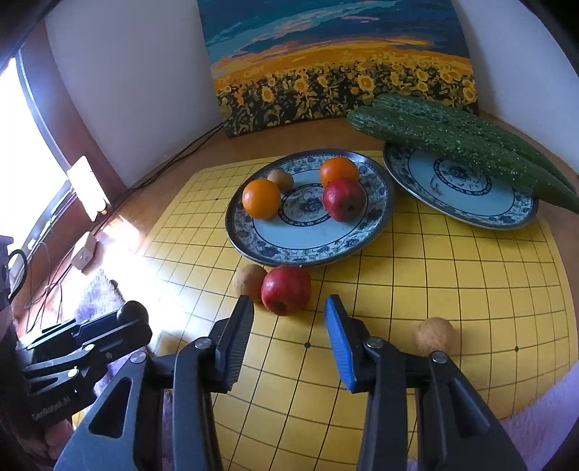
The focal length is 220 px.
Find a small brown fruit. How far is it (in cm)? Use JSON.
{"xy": [280, 179], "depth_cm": 20.0}
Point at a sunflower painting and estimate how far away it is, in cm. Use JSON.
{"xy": [340, 69], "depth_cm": 27.9}
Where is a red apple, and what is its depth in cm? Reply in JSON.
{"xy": [286, 290], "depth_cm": 12.0}
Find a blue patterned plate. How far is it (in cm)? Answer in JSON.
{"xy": [290, 236], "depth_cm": 17.7}
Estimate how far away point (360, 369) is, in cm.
6.6
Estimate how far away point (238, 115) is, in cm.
36.4
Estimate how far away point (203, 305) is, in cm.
16.0
